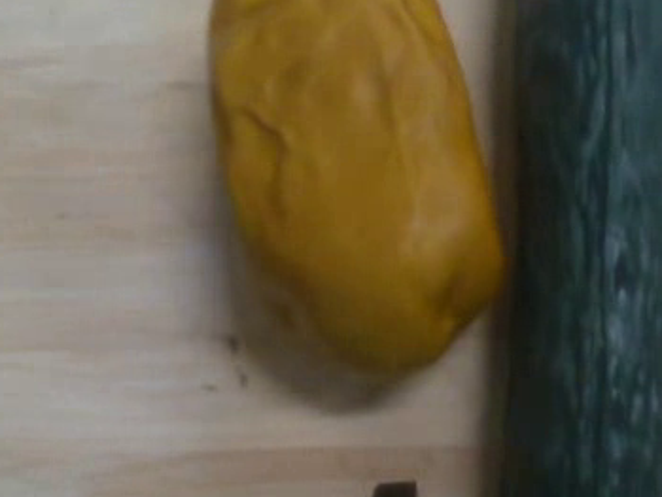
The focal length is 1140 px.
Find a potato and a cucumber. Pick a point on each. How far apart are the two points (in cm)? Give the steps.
Potato: pixel (348, 148), depth ≈ 20.7 cm
Cucumber: pixel (594, 299), depth ≈ 21.6 cm
Offset in the image plane ≈ 5.3 cm
Depth offset = 21.6 − 20.7 = 0.9 cm
Straight-line distance = √(offset in the image plane² + depth offset²) = √(5.3² + 0.9²) = 5.4 cm
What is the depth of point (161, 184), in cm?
26.4
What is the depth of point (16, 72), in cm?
27.2
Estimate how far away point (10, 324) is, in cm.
26.0
